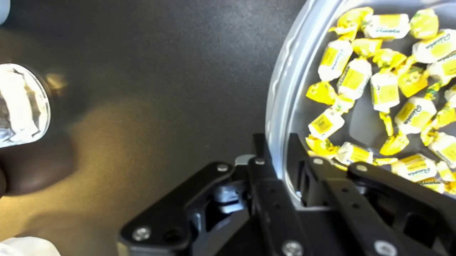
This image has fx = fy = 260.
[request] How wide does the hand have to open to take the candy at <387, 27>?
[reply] Looks like 1.5 centimetres.
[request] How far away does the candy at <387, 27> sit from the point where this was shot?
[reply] Roughly 16.1 centimetres from the viewpoint.
